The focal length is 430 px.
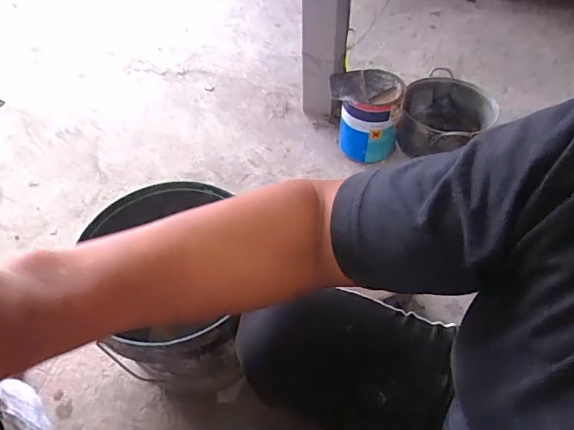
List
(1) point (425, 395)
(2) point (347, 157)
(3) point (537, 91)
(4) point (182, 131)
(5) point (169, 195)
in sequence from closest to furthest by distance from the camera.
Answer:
(1) point (425, 395), (5) point (169, 195), (2) point (347, 157), (4) point (182, 131), (3) point (537, 91)

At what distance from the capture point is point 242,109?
1370 mm

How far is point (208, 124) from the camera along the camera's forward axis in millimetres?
1355

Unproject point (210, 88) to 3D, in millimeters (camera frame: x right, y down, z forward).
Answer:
(-260, -426, 1457)

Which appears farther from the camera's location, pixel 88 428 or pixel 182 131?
pixel 182 131

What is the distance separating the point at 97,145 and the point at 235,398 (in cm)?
86.3

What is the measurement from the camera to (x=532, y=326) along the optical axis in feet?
0.75

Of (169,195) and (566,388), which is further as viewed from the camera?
(169,195)

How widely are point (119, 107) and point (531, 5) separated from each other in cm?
194.4

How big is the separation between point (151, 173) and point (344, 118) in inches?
21.92

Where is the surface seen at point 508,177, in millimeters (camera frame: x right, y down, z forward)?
(121, -21, 235)

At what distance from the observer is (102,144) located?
1288 millimetres

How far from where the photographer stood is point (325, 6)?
1.13 meters

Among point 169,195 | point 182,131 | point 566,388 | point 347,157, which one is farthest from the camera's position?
point 182,131

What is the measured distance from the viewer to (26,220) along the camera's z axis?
1.12 m

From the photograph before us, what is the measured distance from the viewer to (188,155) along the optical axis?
4.124 feet

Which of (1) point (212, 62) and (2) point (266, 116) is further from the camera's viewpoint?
(1) point (212, 62)

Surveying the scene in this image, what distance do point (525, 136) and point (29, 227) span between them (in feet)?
3.87

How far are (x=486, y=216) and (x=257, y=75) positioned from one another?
1338 mm

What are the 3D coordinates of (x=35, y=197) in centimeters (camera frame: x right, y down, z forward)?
(-68.3, -4.7, 117.0)

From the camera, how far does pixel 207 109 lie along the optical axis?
1.39m

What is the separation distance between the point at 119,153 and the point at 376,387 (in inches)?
40.52

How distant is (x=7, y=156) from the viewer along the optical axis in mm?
1282
